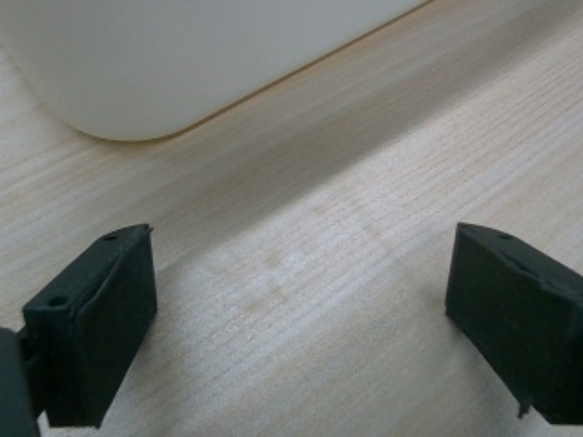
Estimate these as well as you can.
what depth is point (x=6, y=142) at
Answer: Its depth is about 4.9 in.
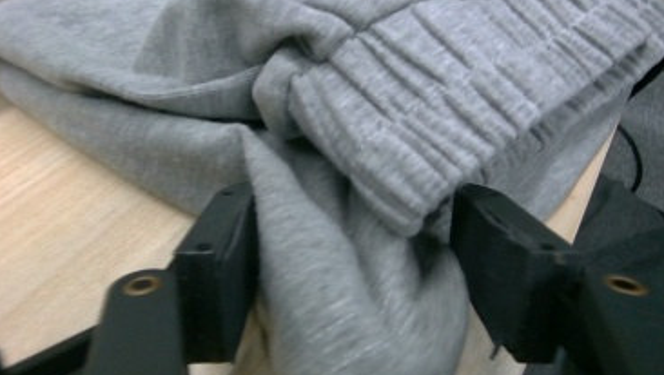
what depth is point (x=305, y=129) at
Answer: Its depth is about 3.7 in.
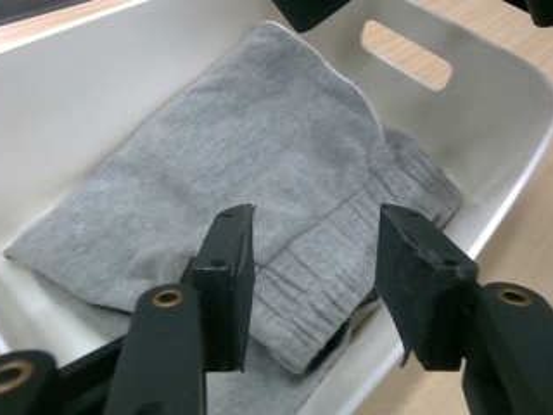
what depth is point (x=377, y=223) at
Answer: Its depth is about 8.0 in.
